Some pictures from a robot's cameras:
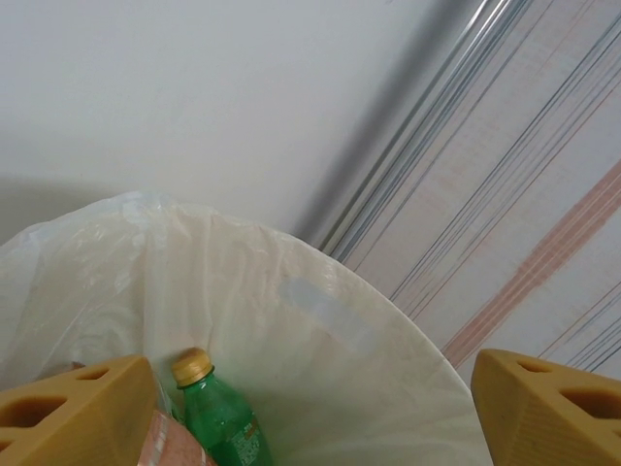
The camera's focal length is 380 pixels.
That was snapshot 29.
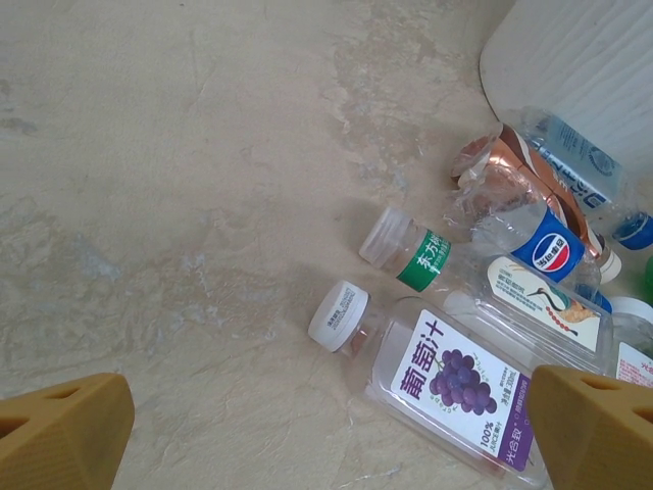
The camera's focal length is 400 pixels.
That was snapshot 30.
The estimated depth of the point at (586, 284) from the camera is 27.6 cm.
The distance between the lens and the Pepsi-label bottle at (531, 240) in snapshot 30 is 26.1 cm.
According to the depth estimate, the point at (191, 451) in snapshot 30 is 20.5 cm from the camera.
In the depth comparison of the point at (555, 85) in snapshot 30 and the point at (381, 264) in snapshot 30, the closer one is the point at (381, 264) in snapshot 30.
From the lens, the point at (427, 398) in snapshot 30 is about 21.6 cm away.
